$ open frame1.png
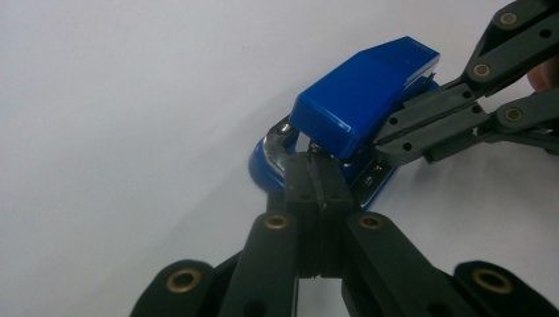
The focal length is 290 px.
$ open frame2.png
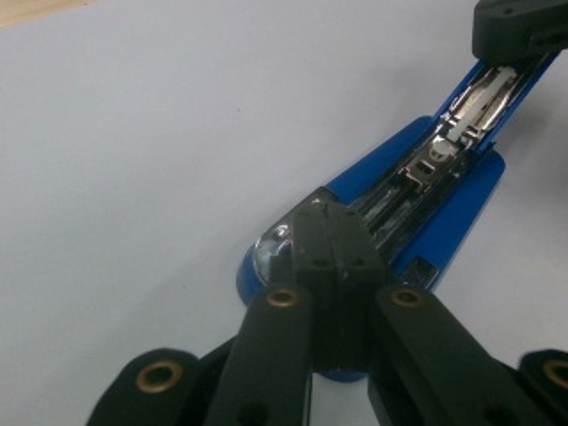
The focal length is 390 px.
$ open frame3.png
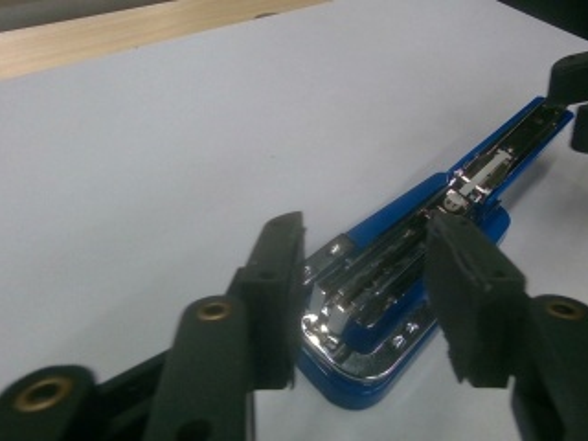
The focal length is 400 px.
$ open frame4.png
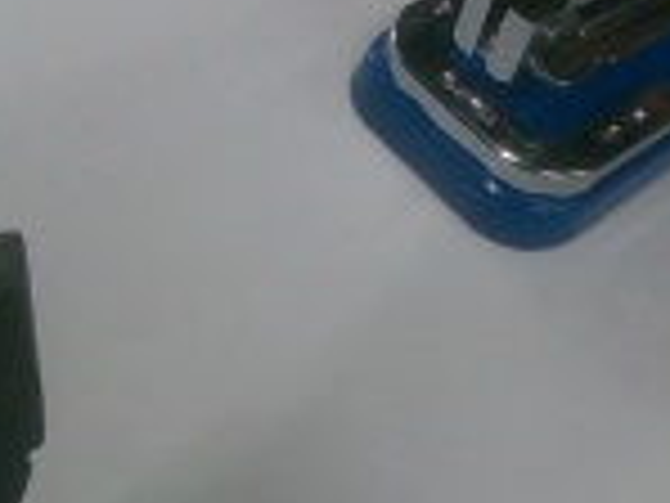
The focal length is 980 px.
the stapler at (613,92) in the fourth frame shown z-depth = 0.191 m.
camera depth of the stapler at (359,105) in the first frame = 0.086 m.
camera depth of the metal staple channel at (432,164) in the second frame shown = 0.145 m.
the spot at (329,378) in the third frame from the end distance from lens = 0.121 m.
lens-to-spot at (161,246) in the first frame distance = 0.109 m.
